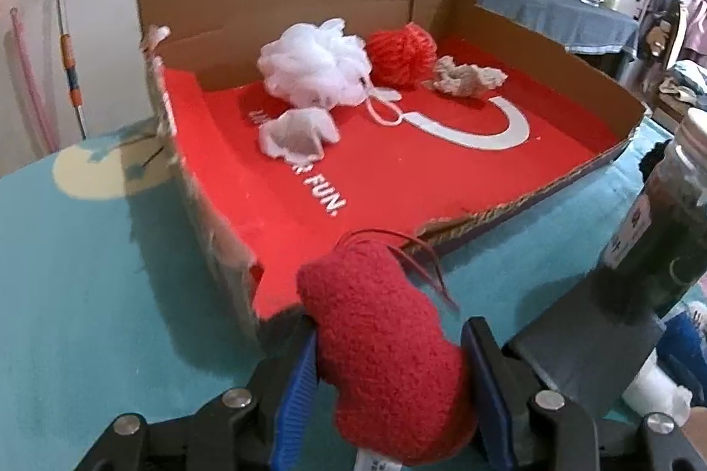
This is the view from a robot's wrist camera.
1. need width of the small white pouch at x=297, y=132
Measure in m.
Somewhere near 0.056 meters.
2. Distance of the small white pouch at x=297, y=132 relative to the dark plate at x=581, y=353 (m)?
~0.218 meters
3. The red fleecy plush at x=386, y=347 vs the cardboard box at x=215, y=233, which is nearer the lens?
The red fleecy plush is closer.
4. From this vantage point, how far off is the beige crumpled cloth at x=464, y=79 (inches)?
Looks like 13.9 inches.
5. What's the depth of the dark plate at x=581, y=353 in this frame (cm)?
About 11.2 centimeters from the camera.
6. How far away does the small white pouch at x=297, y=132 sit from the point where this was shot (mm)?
Approximately 253 millimeters.
